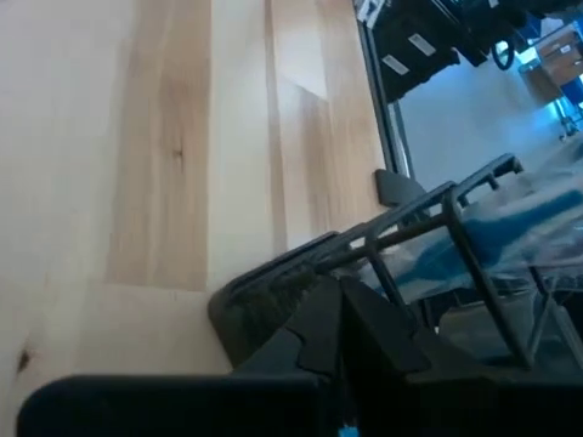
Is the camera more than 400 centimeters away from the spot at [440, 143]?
Nope
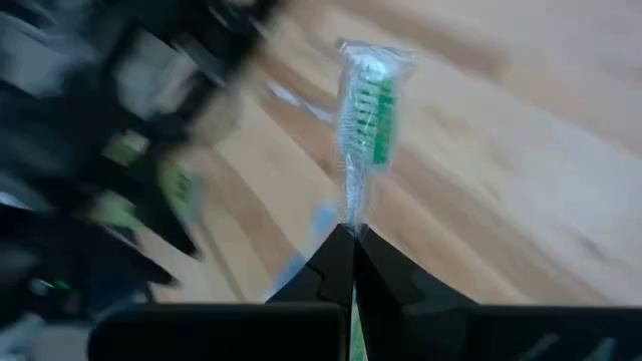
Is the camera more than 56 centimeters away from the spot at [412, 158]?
Nope
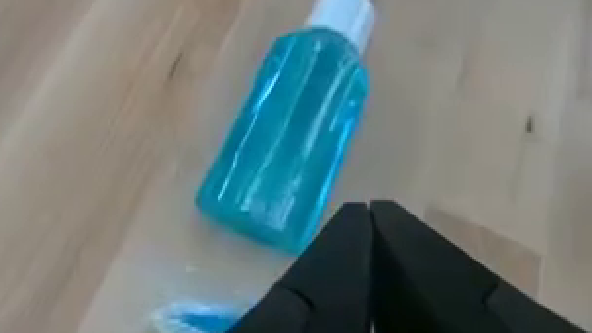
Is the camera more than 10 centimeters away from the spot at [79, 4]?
Yep
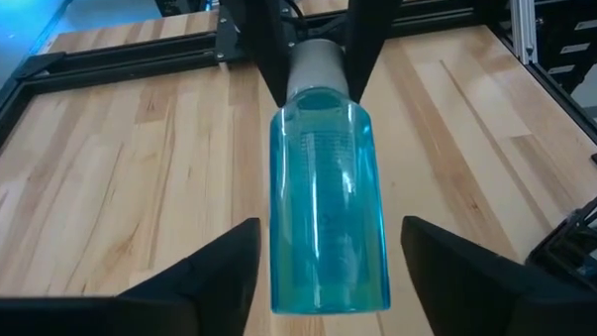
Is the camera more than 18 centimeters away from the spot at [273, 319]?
Yep
